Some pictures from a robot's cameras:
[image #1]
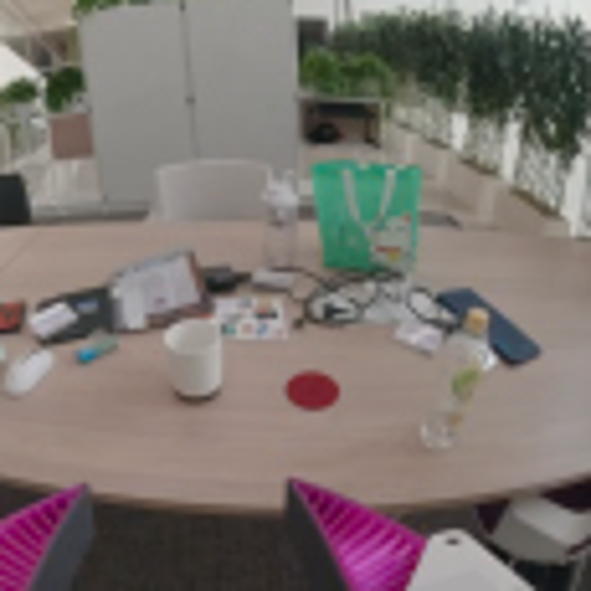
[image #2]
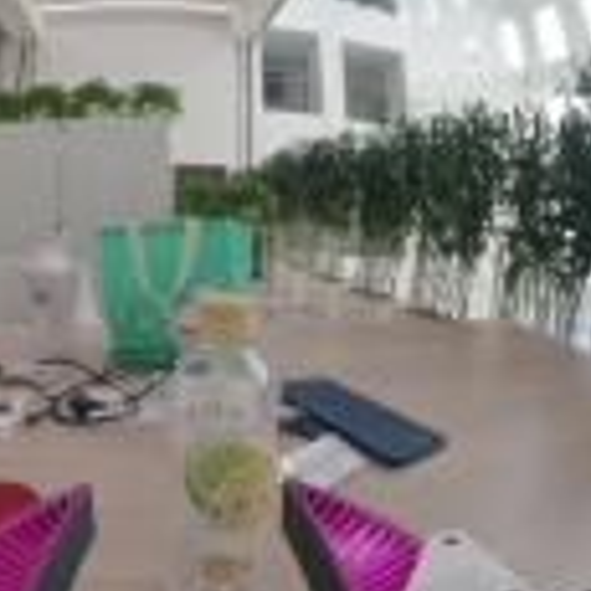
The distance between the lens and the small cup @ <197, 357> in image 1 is 0.64 m.
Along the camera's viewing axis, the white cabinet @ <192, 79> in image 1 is 2.95 m out.
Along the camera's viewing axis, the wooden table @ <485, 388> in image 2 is 0.76 m out.
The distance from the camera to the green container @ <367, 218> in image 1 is 1.04 m.
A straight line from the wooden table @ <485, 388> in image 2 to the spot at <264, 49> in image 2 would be 7.95 m long.
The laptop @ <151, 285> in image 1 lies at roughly 0.96 m from the camera.
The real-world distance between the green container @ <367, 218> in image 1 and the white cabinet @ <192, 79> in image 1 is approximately 2.51 m.
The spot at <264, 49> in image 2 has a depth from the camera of 7.22 m.
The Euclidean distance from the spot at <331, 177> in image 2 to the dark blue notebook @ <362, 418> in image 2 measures 4.30 m.
